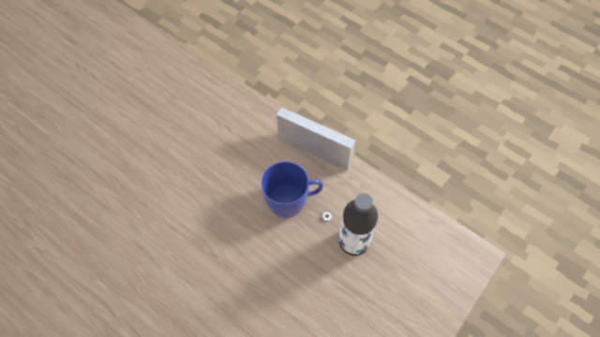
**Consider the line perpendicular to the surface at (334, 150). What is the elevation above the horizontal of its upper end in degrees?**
0 deg.

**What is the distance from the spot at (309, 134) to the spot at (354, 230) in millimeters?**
248 mm.

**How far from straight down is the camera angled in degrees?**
28 deg.

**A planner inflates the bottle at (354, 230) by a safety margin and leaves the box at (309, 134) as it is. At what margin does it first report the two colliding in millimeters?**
127 mm.

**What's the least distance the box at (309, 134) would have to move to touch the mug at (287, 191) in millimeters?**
75 mm.

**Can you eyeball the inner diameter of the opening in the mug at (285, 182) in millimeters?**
90 mm.

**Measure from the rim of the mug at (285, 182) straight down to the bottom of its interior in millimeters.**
86 mm.

